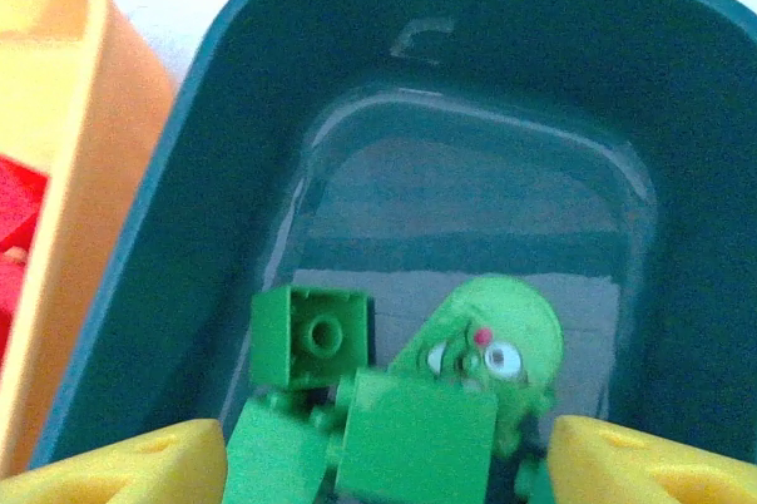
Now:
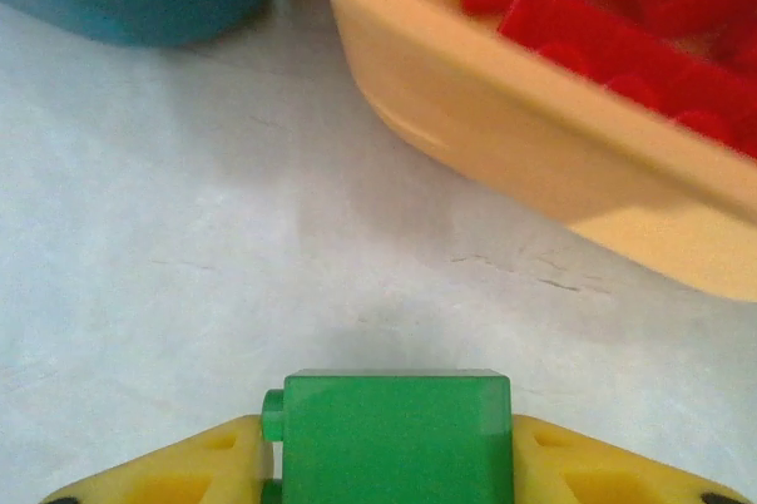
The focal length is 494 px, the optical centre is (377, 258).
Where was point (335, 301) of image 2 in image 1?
out of view
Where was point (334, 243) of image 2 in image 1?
out of view
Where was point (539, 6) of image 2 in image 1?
out of view
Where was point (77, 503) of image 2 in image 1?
on the gripper
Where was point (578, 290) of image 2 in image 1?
out of view
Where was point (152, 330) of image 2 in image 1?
out of view
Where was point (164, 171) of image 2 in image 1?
out of view
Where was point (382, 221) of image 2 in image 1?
out of view
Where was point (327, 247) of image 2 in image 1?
out of view
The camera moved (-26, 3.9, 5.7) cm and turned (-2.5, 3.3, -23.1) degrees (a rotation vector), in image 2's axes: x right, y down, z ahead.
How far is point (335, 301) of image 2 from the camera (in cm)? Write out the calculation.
Match in image 1: out of view, so can't triangulate
Depth by eye: about 12.2 cm
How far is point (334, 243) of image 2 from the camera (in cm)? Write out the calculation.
Match in image 1: out of view, so can't triangulate
Depth by eye: about 12.5 cm
